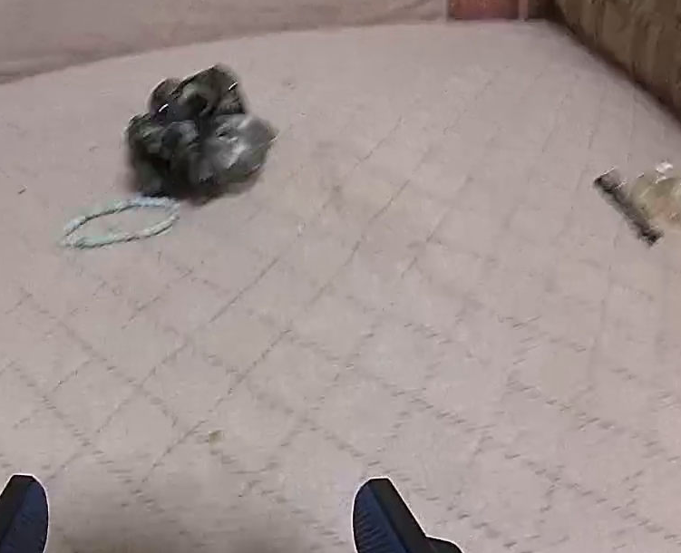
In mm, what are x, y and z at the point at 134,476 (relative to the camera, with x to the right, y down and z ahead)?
(-79, 79, 198)

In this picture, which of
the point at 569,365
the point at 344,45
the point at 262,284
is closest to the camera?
the point at 569,365

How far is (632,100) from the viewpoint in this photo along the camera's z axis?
472 millimetres

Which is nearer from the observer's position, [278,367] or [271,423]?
[271,423]

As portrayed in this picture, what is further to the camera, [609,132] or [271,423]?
[609,132]

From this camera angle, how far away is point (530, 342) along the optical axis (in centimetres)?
25.1

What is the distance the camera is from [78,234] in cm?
31.2

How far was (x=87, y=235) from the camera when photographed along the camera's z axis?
0.31 metres

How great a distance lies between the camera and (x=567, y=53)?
544 mm

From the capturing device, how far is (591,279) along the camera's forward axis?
28.5 cm

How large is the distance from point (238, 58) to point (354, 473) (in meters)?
0.43

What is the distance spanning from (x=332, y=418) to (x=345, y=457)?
0.063 feet

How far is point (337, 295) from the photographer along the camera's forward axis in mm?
275

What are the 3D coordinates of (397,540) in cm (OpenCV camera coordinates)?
(1.2, 4.5, 9.0)

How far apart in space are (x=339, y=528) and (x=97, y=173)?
29.3 centimetres

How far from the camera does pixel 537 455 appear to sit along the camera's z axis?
8.16 inches

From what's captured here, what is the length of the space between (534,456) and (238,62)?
433 mm

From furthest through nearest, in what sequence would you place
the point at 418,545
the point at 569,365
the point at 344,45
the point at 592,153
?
the point at 344,45 → the point at 592,153 → the point at 569,365 → the point at 418,545

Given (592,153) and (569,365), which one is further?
(592,153)

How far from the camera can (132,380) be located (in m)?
0.23

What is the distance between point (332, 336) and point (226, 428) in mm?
66

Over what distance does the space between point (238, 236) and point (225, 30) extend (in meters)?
0.38

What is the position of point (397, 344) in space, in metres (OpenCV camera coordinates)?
(0.026, 0.030, 0.251)
